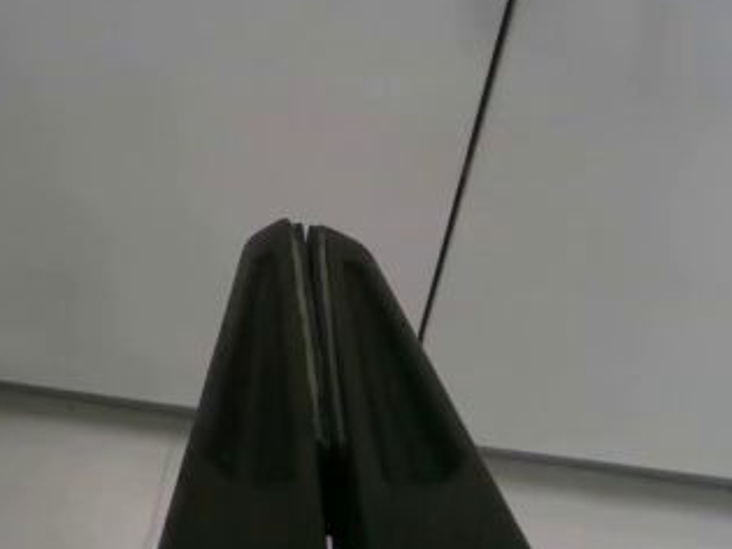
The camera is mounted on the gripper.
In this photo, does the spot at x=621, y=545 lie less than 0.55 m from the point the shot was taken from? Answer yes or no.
no
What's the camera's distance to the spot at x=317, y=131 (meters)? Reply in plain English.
The distance between the lens and the spot at x=317, y=131 is 0.420 m.
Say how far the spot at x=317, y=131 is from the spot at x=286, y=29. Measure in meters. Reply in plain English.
The direct distance between the spot at x=317, y=131 and the spot at x=286, y=29 works out to 0.066 m.
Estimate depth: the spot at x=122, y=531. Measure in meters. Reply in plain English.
The distance from the camera to the spot at x=122, y=531 is 0.649 m.
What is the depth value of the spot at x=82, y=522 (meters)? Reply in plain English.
From the lens, the spot at x=82, y=522 is about 0.649 m away.
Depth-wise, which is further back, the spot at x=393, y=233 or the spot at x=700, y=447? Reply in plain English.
Between the spot at x=393, y=233 and the spot at x=700, y=447, the greater distance from the camera belongs to the spot at x=700, y=447.
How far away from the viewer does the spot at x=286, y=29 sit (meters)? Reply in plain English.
From the viewpoint of this photo, the spot at x=286, y=29 is 0.370 m away.
